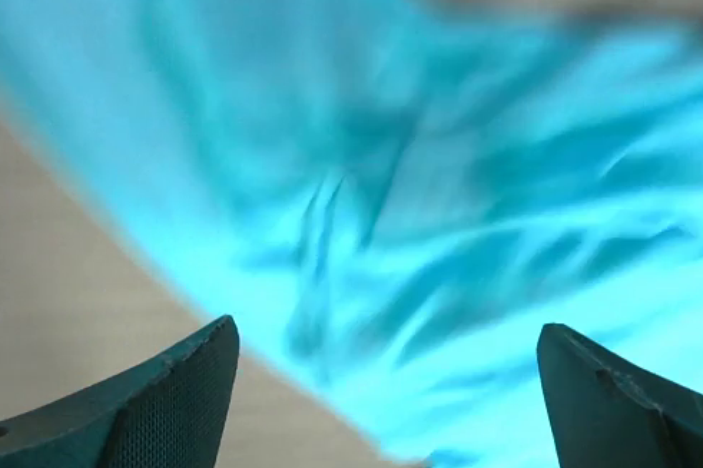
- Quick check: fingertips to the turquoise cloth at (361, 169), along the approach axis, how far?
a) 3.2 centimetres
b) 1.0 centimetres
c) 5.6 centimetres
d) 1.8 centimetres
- c
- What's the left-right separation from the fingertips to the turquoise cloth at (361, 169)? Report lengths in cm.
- left 1.0 centimetres
